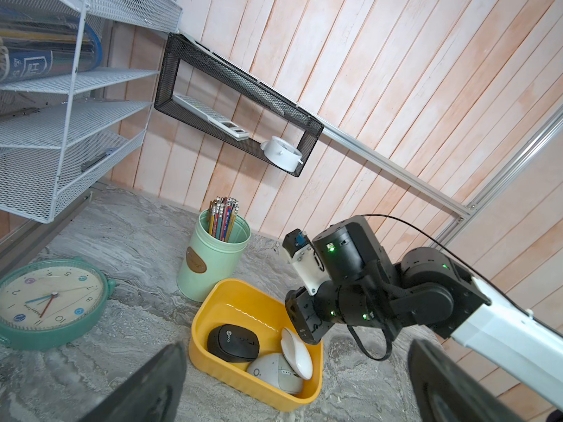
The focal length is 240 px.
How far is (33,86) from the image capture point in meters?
0.266

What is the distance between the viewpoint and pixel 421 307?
0.209 m

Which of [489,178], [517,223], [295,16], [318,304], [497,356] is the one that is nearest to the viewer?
[497,356]

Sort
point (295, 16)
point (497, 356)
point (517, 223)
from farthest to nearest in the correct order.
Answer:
point (517, 223)
point (295, 16)
point (497, 356)

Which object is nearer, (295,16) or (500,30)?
(295,16)

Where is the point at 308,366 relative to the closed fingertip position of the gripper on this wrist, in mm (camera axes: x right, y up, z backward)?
(42, -205, -314)

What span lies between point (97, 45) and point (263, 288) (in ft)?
1.720

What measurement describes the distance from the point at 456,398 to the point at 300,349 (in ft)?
1.340

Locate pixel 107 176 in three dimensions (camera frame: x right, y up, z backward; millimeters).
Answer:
(-457, 86, -660)

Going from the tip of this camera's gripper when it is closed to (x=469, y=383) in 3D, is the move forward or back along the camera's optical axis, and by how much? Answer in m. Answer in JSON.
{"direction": "back", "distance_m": 0.031}

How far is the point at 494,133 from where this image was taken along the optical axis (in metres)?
0.698

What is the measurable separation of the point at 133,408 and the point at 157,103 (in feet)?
1.690

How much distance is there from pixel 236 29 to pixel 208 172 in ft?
1.077

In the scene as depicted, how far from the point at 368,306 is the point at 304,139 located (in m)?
0.438

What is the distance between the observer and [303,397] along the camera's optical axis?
1.279 feet

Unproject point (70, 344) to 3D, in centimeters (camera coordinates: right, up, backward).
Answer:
(-29.6, -17.8, -35.1)

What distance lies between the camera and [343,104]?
625 mm

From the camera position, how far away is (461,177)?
75.8 cm

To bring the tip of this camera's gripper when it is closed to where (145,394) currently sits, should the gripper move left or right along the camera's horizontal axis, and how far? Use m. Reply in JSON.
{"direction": "left", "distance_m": 0.048}

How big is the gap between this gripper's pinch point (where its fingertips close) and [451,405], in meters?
0.053

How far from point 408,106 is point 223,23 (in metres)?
0.502

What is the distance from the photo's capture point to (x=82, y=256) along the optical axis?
1.515 feet

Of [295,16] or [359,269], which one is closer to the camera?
[359,269]

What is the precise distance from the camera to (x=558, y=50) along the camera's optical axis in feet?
1.966

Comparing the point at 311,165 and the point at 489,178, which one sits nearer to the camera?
the point at 311,165

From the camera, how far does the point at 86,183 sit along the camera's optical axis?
1.286 feet

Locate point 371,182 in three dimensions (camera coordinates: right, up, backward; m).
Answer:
(0.289, 0.084, -0.742)
